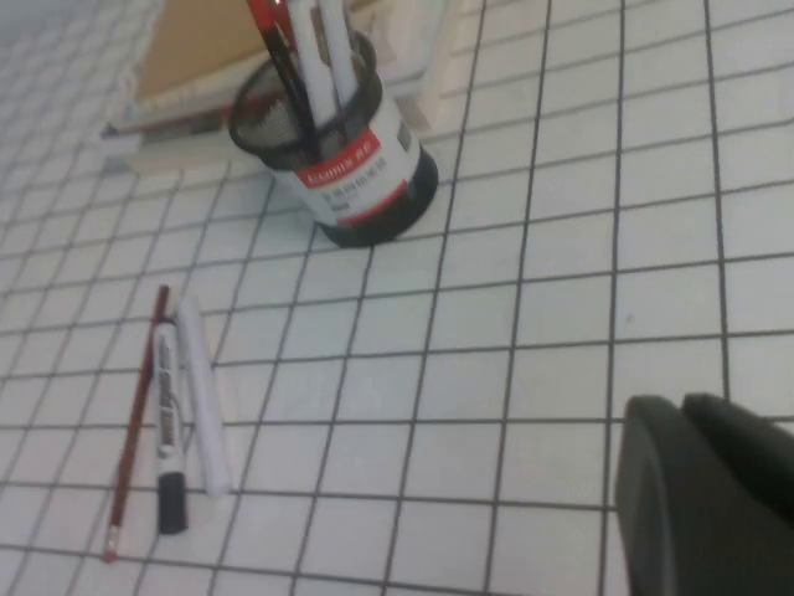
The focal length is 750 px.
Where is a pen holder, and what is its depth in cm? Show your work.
Location: (339, 149)
Edge pixels: (276, 179), (398, 113)
Apparent span = √((398 − 276)² + (179 − 113)²) = 139 px
Actual span ≈ 7.7 cm
Distance = focal length × actual span ÷ apparent span = 750 × 7.7 ÷ 139 = 41.5 cm
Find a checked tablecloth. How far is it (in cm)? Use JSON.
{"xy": [558, 311], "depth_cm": 37.7}
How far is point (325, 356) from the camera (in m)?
0.431
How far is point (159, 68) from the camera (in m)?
0.555
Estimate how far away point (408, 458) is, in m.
0.372
